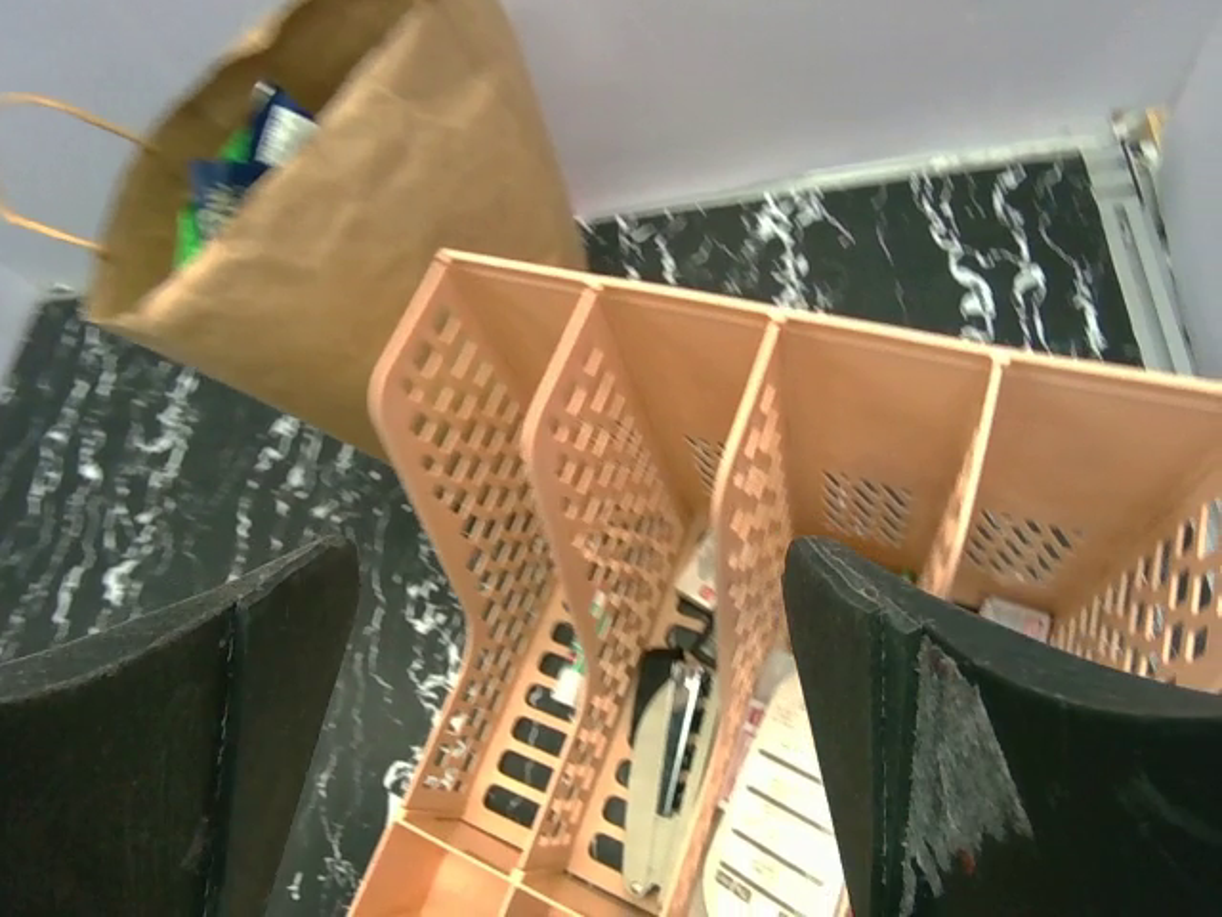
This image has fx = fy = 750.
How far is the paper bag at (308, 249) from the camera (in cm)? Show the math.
True size ≈ 25.7 cm
Endpoints: (190, 363), (520, 48)
Size in pixels = √((520 - 190)² + (363 - 48)²) = 456 px
Depth = focal length × true size / size in pixels = 750 × 25.7 / 456 = 42.3 cm
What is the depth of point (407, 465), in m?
0.35
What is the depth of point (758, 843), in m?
0.42
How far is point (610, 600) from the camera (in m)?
0.42
